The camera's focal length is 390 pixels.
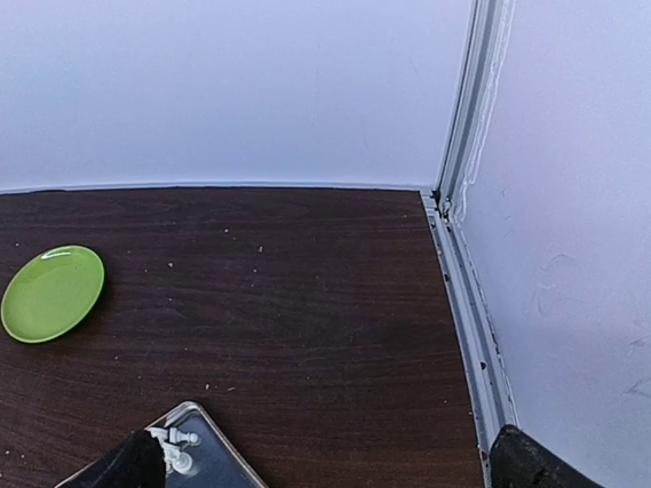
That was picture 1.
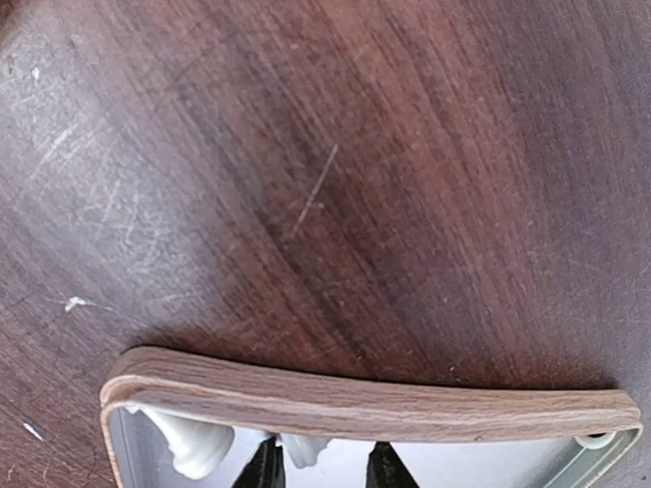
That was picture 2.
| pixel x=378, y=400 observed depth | 82 millimeters |
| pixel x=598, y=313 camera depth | 88 millimeters |
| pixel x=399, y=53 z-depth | 57 millimeters |
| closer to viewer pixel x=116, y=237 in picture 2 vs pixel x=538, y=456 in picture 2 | pixel x=116, y=237 in picture 2 |
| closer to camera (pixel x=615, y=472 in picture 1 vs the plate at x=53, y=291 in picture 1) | pixel x=615, y=472 in picture 1 |
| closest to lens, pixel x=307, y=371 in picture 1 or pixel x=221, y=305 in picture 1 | pixel x=307, y=371 in picture 1 |
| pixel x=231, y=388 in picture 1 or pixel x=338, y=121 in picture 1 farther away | pixel x=338, y=121 in picture 1 |
